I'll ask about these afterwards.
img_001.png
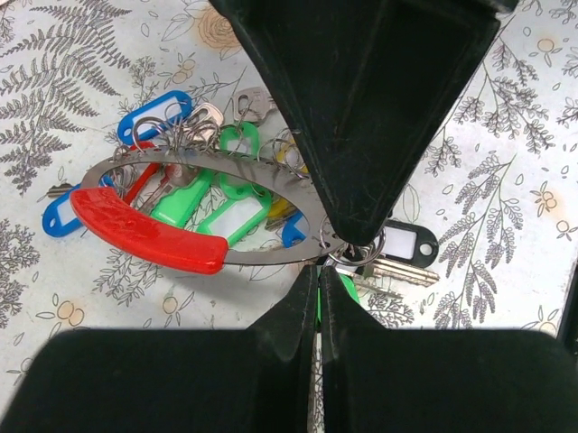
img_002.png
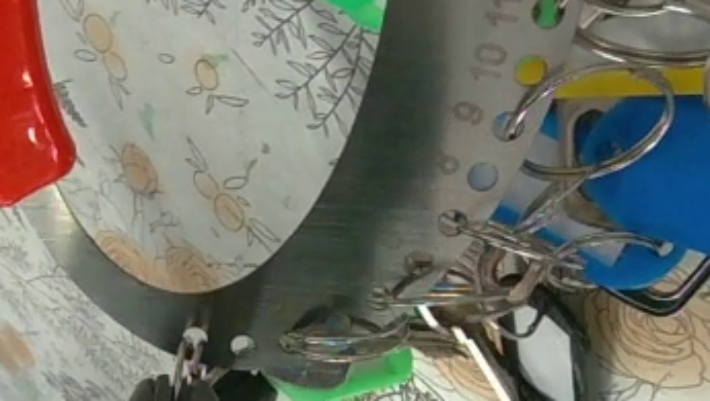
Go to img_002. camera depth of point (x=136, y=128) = 253 mm.
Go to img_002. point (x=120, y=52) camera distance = 239 mm.
